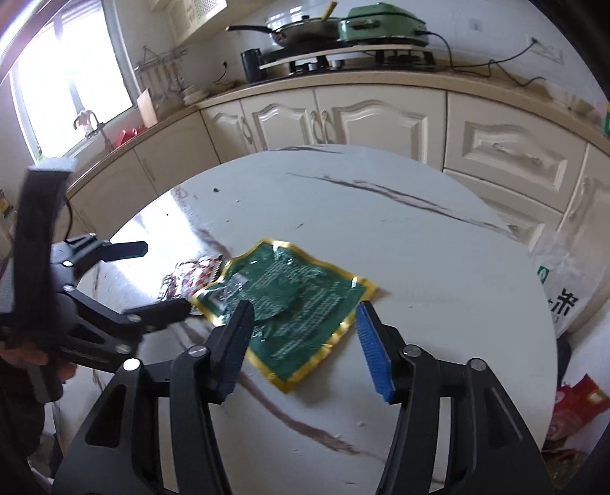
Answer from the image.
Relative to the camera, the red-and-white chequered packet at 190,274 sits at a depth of 21 cm.
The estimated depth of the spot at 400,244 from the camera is 18 cm.
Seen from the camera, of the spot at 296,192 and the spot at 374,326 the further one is the spot at 296,192.
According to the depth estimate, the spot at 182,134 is 107 cm from the camera.
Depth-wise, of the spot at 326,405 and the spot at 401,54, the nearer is the spot at 326,405.
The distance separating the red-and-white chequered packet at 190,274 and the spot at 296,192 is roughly 15 cm.
